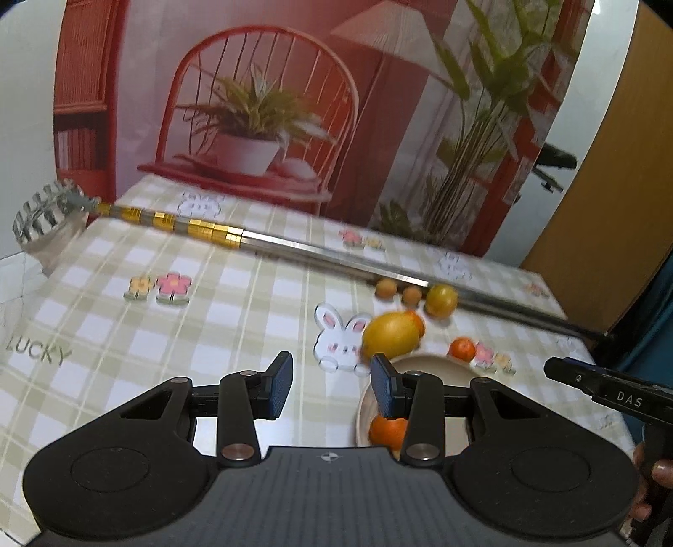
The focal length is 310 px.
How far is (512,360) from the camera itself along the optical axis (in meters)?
0.385

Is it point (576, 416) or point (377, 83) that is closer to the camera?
point (576, 416)

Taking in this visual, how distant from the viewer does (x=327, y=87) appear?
0.531 metres

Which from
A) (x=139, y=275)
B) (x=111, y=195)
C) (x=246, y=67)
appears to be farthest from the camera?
(x=111, y=195)

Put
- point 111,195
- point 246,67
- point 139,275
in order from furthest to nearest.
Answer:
point 111,195 → point 246,67 → point 139,275

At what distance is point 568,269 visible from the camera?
574 millimetres

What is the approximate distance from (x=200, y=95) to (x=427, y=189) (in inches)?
21.81

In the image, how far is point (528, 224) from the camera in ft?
3.493

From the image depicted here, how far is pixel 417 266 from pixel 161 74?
623 millimetres

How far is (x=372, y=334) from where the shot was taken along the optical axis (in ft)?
1.015

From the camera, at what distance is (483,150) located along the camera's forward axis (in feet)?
2.088

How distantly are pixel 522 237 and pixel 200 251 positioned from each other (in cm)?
121.3

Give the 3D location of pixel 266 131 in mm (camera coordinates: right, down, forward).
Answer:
(-131, -310, 584)

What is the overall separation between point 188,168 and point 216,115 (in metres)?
0.140

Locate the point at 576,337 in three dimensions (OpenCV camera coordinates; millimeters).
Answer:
(507, 114, 484)

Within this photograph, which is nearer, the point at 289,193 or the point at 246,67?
the point at 246,67

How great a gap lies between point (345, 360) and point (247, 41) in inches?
22.74

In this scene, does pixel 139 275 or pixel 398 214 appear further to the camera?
pixel 398 214

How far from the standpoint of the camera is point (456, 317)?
0.425 meters

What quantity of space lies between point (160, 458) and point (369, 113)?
26.10 inches

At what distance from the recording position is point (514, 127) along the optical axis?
1.949 feet

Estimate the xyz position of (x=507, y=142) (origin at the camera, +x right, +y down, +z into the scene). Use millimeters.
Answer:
(436, -342, 621)

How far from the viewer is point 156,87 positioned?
0.468m
